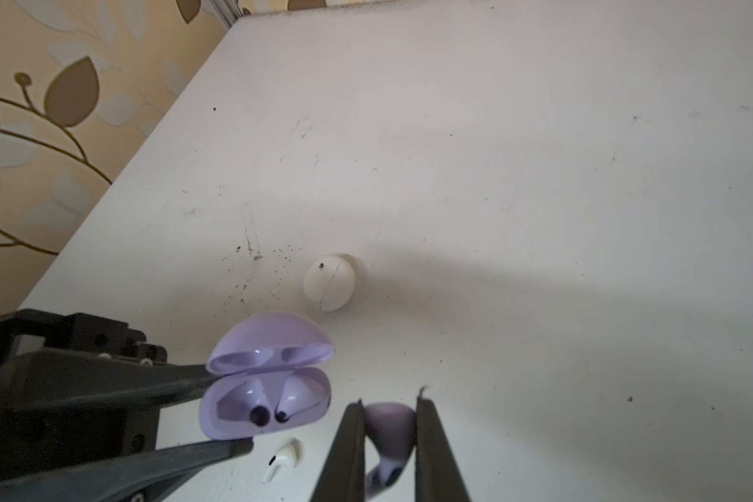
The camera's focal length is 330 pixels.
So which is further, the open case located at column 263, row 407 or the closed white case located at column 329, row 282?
the closed white case
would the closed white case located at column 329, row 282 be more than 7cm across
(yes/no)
no
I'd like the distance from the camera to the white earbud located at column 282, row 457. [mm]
around 250mm
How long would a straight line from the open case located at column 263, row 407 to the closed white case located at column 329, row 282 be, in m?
around 0.175m
